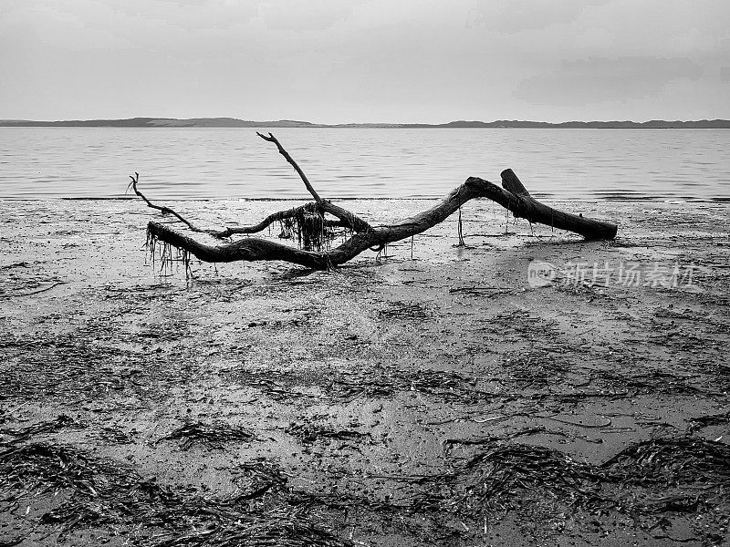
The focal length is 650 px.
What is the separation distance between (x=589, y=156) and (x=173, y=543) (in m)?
40.1

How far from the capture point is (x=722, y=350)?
440cm

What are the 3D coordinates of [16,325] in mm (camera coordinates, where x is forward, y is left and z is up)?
(4992, 2688, -398)

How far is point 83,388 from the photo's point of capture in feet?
12.3

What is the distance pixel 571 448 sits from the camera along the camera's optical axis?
3.05 m

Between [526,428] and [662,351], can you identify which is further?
[662,351]

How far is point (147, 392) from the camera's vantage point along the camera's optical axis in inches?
146

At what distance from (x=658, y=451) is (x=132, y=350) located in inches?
130

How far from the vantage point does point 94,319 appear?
5180 millimetres

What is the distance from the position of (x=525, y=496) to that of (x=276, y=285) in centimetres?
417

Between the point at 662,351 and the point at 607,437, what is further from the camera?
the point at 662,351

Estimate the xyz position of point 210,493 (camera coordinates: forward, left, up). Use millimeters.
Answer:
(2691, 644, -917)

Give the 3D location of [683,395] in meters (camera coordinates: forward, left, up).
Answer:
(3.64, -1.79, -0.69)

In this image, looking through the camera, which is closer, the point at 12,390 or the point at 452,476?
the point at 452,476

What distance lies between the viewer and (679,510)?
8.32 ft

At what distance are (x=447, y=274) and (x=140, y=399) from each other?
4015 mm

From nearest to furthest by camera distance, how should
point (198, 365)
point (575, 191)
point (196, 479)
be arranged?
point (196, 479) → point (198, 365) → point (575, 191)

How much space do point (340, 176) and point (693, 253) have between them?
16.7 meters

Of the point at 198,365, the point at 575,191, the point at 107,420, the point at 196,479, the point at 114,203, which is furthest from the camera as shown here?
the point at 575,191

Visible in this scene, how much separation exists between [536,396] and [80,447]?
7.86 ft

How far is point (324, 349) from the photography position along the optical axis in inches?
178

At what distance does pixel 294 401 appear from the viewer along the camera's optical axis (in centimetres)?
362

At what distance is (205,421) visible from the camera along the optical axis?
11.0 feet
